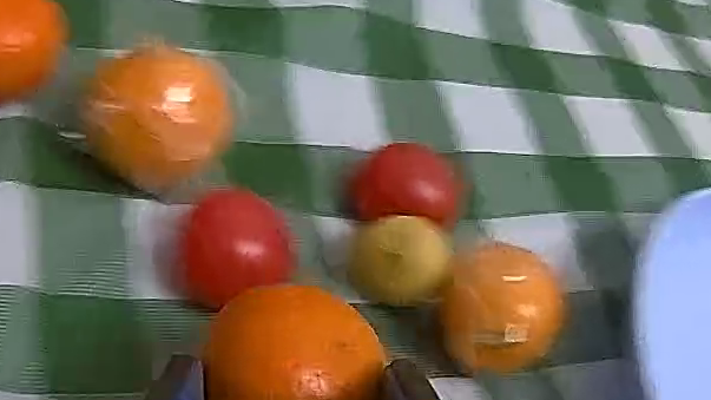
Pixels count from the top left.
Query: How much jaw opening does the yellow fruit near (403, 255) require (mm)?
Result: Roughly 28 mm
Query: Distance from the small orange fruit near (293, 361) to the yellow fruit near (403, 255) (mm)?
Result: Roughly 98 mm
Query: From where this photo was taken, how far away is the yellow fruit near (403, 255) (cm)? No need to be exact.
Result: Roughly 24 cm
